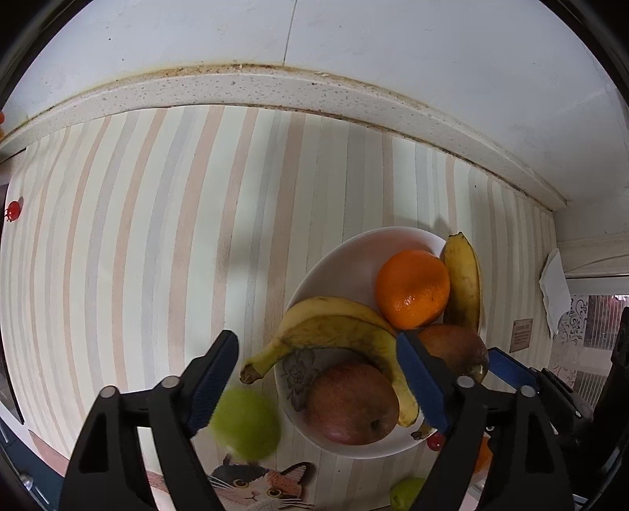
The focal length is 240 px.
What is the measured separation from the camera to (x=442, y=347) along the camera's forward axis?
0.127m

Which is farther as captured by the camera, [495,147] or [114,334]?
[495,147]

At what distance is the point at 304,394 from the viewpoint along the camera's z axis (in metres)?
0.168

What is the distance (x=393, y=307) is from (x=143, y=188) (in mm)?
227

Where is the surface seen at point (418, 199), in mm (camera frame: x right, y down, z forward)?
(102, -67, 218)

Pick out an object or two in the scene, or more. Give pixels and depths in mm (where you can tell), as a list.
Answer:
- green apple [246,425]
- cat-print mat [256,484]
- red apple [350,409]: 126 mm

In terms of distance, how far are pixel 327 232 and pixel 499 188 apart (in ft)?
0.880

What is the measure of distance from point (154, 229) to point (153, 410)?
16.1 centimetres

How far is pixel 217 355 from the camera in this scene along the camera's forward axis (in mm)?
89

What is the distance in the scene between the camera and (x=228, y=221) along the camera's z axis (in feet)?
0.590

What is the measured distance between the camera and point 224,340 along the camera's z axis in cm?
9.9

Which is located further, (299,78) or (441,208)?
(441,208)

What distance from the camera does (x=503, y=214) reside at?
9.84 inches

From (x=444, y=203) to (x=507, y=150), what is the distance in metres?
0.135

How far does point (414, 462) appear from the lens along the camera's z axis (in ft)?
0.671

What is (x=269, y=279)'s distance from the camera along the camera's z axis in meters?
0.184

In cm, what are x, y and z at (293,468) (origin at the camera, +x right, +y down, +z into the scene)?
(-2.2, 20.1, 17.6)
